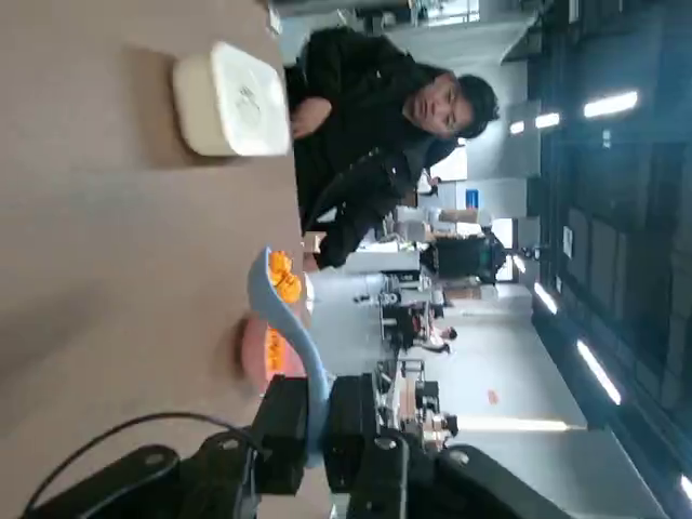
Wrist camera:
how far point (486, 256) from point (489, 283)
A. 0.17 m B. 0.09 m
A. 0.17 m
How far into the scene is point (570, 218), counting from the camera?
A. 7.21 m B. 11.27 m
A. 7.21 m
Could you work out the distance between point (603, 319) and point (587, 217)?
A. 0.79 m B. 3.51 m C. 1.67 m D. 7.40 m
C. 1.67 m
